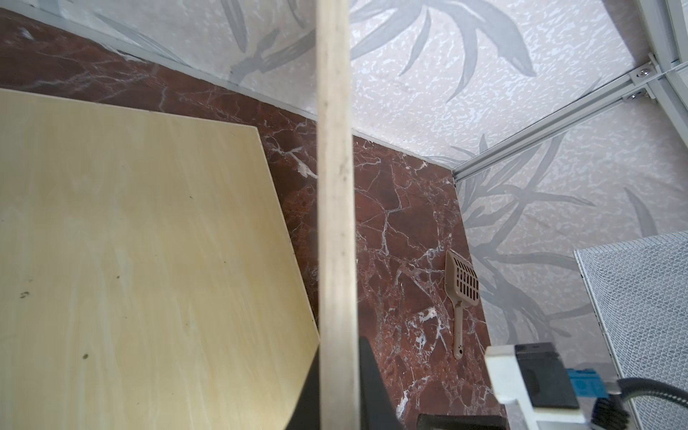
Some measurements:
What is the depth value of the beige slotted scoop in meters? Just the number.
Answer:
0.496
